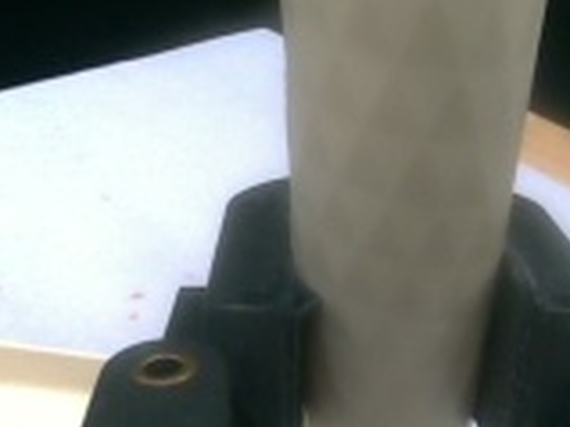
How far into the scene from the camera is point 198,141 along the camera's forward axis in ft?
1.345

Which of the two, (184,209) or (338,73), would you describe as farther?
(184,209)

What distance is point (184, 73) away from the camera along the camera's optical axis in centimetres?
47.8

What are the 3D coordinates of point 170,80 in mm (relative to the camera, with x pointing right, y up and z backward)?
(-67, 79, -467)

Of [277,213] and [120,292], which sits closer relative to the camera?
[277,213]

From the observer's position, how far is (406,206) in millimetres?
75

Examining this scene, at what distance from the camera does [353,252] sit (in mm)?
79

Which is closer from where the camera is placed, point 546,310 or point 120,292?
point 546,310

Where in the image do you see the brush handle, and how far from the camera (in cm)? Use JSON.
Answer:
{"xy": [417, 156], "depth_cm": 7.2}

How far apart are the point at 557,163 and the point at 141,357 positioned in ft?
1.403

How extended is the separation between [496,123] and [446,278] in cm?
1.7

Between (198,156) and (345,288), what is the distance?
323 millimetres

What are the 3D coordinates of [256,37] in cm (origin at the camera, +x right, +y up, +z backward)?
(-1.9, 12.0, -53.6)

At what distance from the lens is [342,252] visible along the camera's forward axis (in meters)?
0.080

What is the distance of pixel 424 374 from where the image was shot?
8.7cm

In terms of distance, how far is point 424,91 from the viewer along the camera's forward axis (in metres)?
0.069

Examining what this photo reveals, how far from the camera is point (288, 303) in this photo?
0.258ft

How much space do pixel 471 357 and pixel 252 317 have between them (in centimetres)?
2.8
